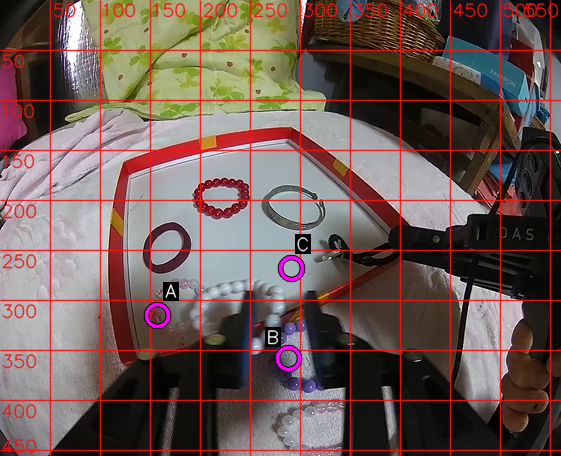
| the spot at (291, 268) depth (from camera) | 18.3 cm |
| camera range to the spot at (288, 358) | 13.2 cm |
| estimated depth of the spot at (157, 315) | 13.7 cm |
